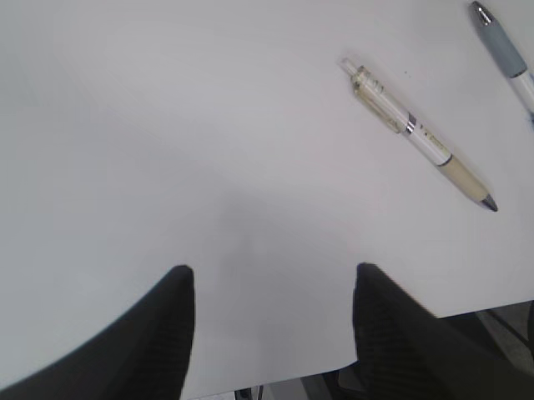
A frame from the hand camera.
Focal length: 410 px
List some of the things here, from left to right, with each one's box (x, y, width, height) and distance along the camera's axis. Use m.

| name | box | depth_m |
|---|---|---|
| beige and white pen | [340, 58, 158, 154] | 0.259 |
| gray and white pen | [470, 1, 64, 126] | 0.271 |

